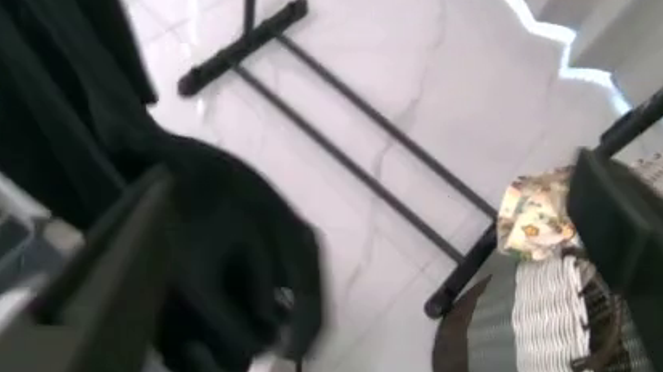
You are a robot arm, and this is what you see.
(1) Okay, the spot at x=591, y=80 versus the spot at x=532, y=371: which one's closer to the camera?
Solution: The spot at x=532, y=371.
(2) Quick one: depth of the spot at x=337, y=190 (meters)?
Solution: Approximately 1.135 meters.
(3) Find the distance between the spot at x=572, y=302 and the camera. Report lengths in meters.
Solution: 0.612 meters.
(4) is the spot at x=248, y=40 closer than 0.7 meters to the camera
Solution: No.
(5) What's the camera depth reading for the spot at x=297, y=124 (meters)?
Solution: Maybe 1.181 meters.
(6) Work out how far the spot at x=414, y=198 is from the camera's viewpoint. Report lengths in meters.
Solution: The camera is 1.163 meters from the spot at x=414, y=198.
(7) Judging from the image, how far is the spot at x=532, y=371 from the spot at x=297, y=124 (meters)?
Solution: ~0.719 meters
